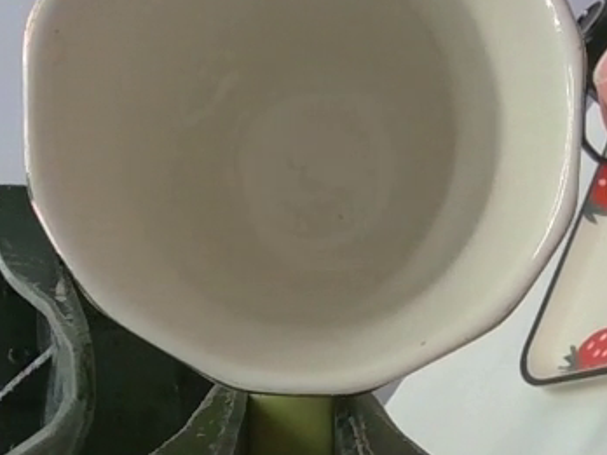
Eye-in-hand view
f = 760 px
Estimate how far from the lens the point at x=307, y=408 is. A rough figure will do. 0.12 metres, roughly.
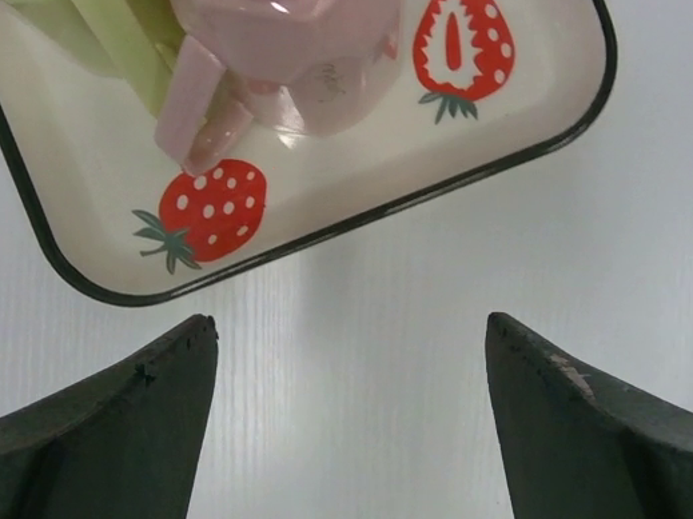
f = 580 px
Estimate how far from the lens the point at x=91, y=312 is. A rough figure will do. 0.27 metres, roughly.
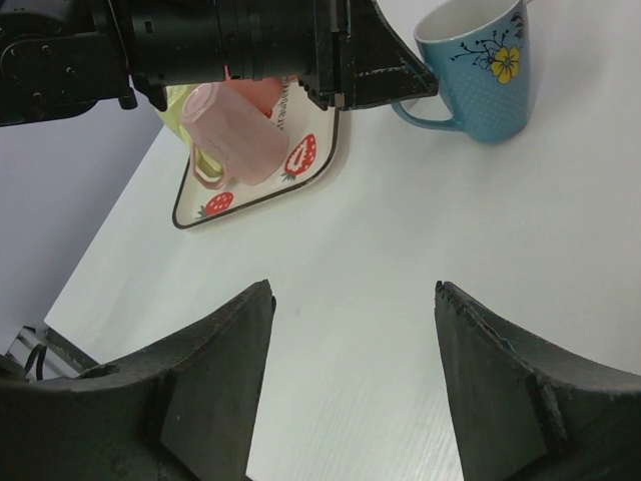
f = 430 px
Estimate how far from the lens the point at x=104, y=23 is. A rough figure will do. 0.24 metres, roughly.
